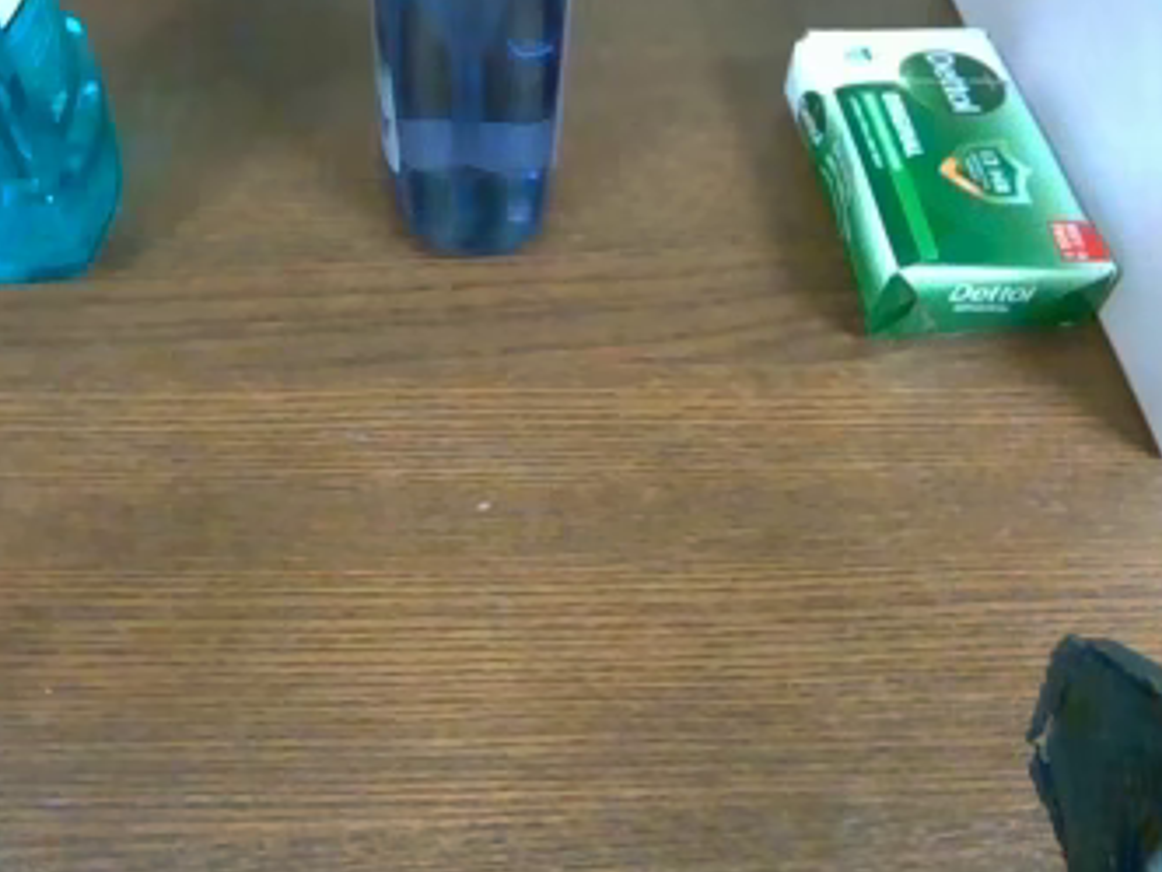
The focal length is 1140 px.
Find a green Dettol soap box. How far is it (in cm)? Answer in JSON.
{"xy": [978, 250], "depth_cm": 26.3}
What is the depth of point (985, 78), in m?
0.298
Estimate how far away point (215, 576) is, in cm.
23.0
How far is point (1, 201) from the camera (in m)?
0.255
